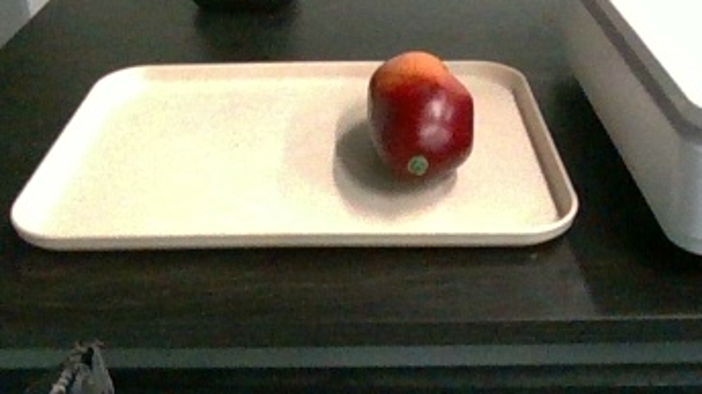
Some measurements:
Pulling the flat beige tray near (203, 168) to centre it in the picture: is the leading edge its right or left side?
right
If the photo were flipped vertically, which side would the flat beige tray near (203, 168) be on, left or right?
left
